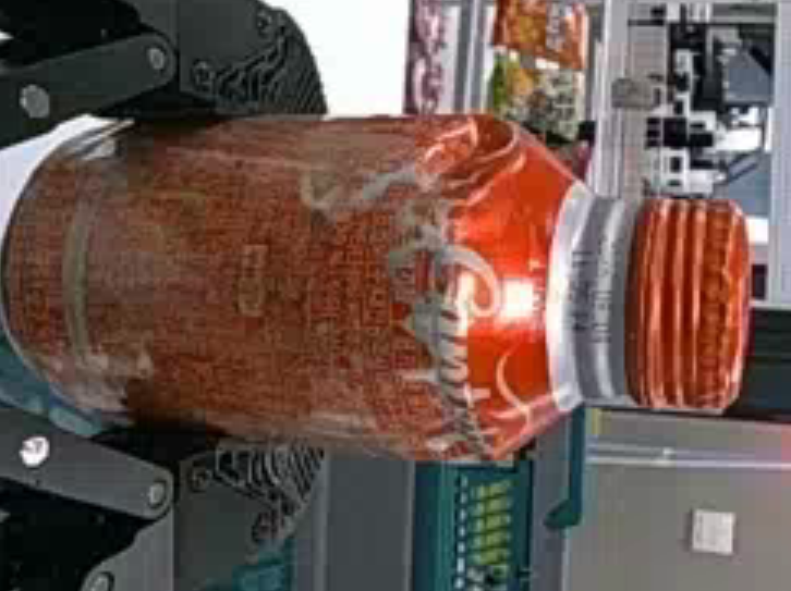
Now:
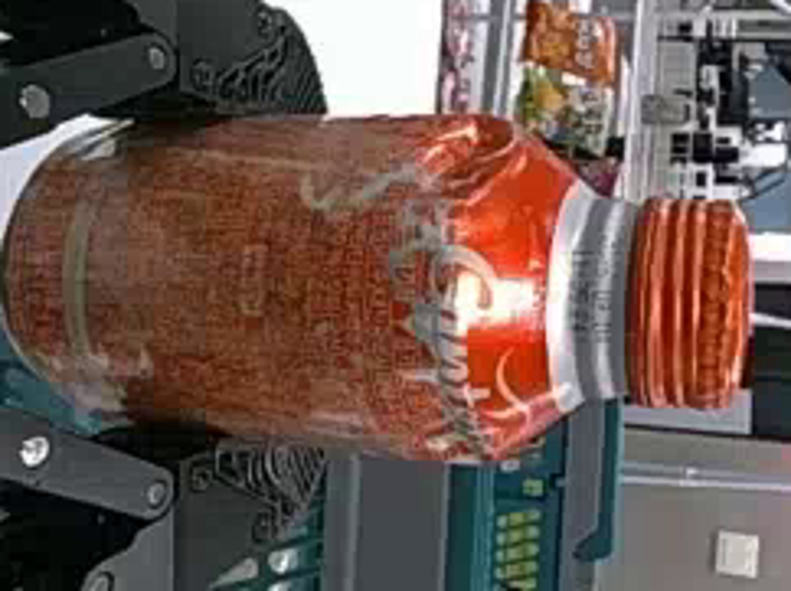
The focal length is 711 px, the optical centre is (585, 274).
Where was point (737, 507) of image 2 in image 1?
[711, 486]
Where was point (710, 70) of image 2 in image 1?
[684, 54]
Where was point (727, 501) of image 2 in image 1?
[701, 480]
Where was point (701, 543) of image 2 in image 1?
[677, 522]
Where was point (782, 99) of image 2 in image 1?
[756, 83]
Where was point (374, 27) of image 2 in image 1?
[341, 12]
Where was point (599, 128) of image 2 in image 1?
[571, 113]
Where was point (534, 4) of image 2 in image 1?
out of view
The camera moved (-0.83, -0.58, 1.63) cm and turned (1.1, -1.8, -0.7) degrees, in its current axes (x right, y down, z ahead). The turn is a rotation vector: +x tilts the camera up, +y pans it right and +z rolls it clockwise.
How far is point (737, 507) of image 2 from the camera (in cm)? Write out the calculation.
Same point in image 1: (711, 486)
Lens distortion: small
Without the rotation = (711, 486) rotated by (-1.1, 1.8, 0.7) degrees = (732, 504)
Disparity in x = 732 - 737 = -5 px, too small to triangulate
Estimated depth ≈ 217.9 cm
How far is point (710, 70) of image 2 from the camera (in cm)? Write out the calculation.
Same point in image 1: (684, 54)
Lens distortion: small
Without the rotation = (684, 54) rotated by (-1.1, 1.8, 0.7) degrees = (709, 69)
Disparity in x = 709 - 710 = -1 px, too small to triangulate
Estimated depth ≈ 866.8 cm
